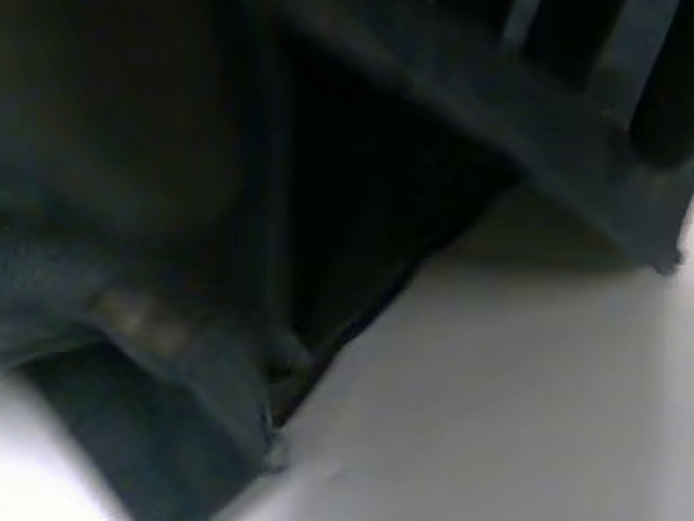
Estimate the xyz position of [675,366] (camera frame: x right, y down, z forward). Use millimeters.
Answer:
(82, 26, 189)

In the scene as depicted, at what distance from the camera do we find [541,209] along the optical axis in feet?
0.711

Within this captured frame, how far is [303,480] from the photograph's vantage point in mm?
182

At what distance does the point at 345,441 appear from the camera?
18.6cm

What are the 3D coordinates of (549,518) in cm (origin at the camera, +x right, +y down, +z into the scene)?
(4.5, 5.6, 17.2)

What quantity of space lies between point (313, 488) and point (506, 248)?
80 millimetres

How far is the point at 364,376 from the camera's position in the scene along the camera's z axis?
0.634 feet

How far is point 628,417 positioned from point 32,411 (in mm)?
148

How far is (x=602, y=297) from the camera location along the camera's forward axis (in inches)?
7.93

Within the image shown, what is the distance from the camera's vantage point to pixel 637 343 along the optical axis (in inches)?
7.63

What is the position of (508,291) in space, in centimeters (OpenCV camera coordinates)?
(4.3, 0.8, 20.3)

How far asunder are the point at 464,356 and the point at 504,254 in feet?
0.106

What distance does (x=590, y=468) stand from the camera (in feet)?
0.581

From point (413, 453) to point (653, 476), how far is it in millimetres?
54

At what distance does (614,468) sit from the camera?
0.177m

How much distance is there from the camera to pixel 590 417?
0.602ft
